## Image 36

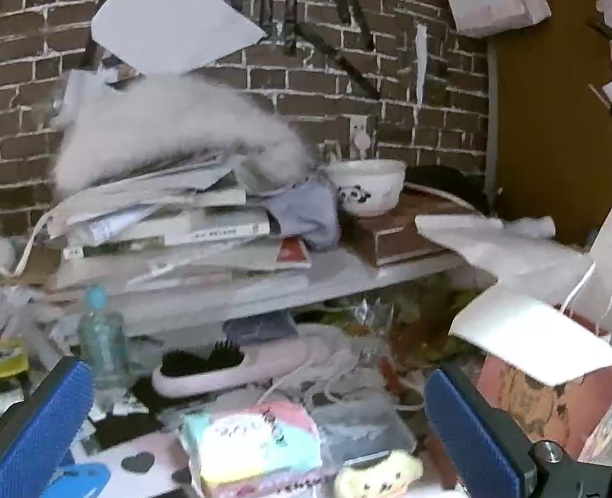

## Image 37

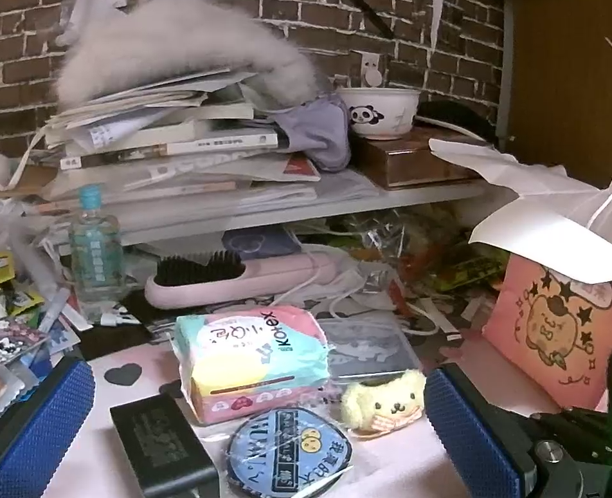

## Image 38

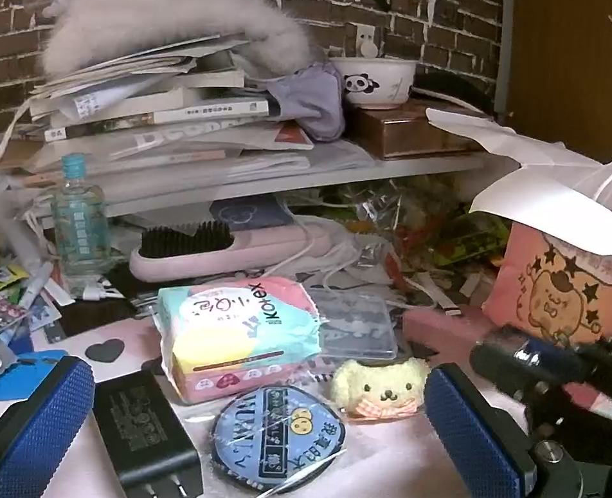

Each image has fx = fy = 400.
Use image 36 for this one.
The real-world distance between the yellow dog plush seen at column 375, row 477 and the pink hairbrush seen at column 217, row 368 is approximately 7 inches.
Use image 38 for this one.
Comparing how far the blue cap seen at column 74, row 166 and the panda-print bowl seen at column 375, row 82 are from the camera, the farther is the panda-print bowl.
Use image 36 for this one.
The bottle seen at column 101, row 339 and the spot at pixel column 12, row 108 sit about 21 inches from each other.
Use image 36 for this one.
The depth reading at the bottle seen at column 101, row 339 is 14 inches.
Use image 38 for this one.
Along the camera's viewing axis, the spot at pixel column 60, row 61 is 15 inches out.
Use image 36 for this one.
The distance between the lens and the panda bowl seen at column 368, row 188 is 19 inches.
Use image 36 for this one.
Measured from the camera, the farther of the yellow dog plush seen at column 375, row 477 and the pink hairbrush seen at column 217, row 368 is the pink hairbrush.
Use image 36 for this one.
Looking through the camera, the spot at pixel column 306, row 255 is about 18 inches away.
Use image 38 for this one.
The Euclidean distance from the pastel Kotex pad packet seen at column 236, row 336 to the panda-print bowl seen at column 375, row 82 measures 14 inches.
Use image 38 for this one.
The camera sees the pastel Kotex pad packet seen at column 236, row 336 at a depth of 8 inches.
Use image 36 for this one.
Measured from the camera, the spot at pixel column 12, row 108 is 22 inches away.
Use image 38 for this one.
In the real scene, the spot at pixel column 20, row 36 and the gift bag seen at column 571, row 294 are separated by 33 inches, point to point.
